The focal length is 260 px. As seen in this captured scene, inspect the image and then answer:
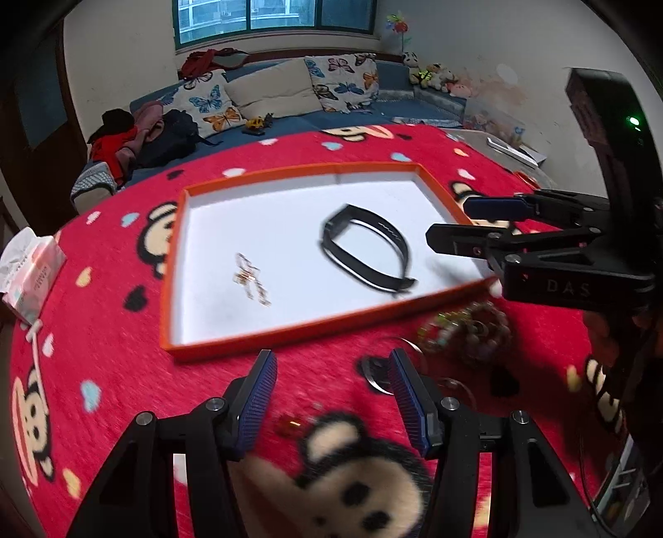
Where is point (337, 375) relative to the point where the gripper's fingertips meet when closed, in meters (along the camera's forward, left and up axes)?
(0.045, -0.004, -0.029)

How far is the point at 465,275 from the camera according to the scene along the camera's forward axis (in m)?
0.238

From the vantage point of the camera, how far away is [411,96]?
1744 millimetres

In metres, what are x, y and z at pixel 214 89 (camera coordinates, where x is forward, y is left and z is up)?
(1.089, 0.730, 1.226)

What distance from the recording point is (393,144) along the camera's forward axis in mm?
395

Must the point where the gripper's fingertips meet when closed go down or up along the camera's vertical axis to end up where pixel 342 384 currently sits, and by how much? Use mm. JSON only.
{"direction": "down", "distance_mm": 34}

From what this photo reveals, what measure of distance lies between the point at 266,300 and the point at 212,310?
47mm

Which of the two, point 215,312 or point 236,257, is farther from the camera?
point 236,257

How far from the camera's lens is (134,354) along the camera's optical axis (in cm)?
16.6

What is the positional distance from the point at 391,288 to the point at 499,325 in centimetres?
11.3

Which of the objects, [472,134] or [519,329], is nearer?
[519,329]

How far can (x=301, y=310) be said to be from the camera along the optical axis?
20.2cm

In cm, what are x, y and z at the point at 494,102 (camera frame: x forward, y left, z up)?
(127.3, -125.3, 143.8)

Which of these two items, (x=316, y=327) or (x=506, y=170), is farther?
(x=506, y=170)

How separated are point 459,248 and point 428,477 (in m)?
0.155

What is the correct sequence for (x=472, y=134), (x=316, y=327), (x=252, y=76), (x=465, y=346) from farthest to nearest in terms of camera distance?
(x=252, y=76), (x=472, y=134), (x=465, y=346), (x=316, y=327)

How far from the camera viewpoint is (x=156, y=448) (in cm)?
5.3

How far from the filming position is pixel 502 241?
10.1cm

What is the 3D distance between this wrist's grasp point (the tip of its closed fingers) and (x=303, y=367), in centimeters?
5.6

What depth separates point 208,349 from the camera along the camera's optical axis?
0.159 metres

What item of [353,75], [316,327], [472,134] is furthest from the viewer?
[353,75]

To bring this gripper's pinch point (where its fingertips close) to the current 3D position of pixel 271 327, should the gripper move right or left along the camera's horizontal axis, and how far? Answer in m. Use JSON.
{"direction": "left", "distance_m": 0.047}

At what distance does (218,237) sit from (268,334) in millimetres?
136

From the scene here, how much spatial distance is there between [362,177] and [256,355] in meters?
0.247

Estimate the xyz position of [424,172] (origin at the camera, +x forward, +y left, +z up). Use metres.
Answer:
(0.299, -0.123, 0.153)

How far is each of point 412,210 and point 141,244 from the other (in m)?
0.326

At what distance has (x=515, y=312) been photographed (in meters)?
0.216
